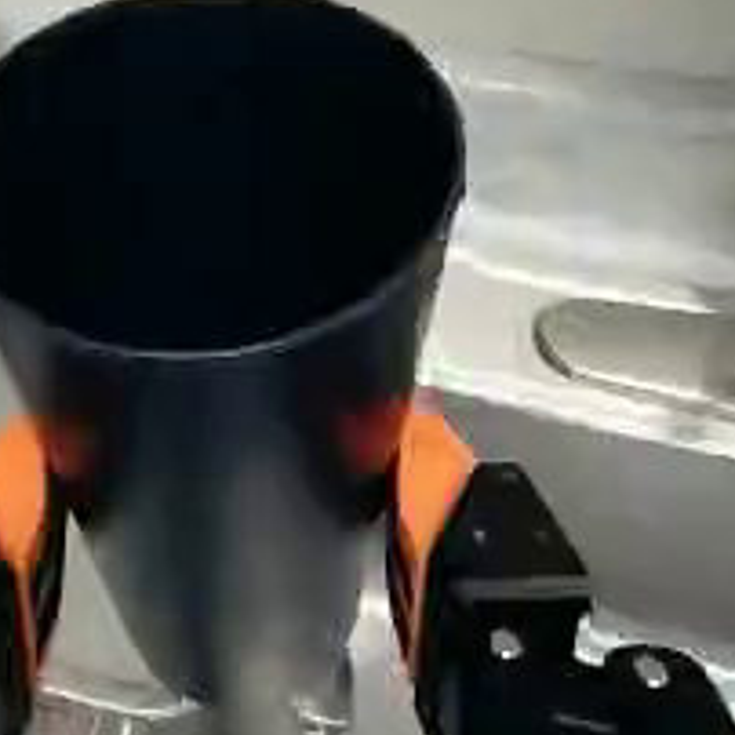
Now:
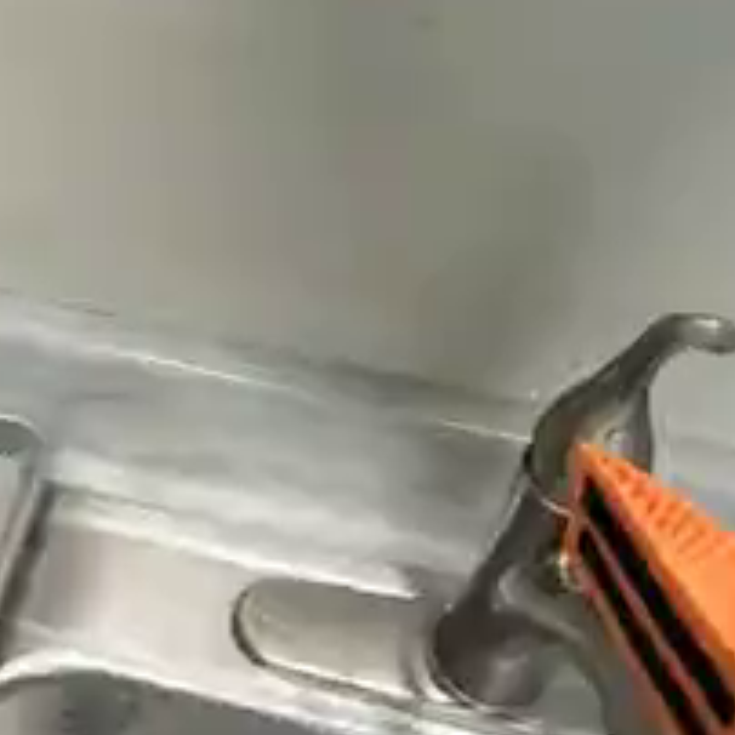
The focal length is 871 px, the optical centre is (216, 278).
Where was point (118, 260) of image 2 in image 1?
out of view
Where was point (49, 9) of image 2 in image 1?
out of view
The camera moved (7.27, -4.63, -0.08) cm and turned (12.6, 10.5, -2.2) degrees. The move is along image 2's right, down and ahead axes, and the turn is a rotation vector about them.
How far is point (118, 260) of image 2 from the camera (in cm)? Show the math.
In image 1: out of view, so can't triangulate
Depth by eye ≈ 48.6 cm
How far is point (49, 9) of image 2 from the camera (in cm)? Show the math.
In image 1: out of view, so can't triangulate
Depth by eye ≈ 40.2 cm
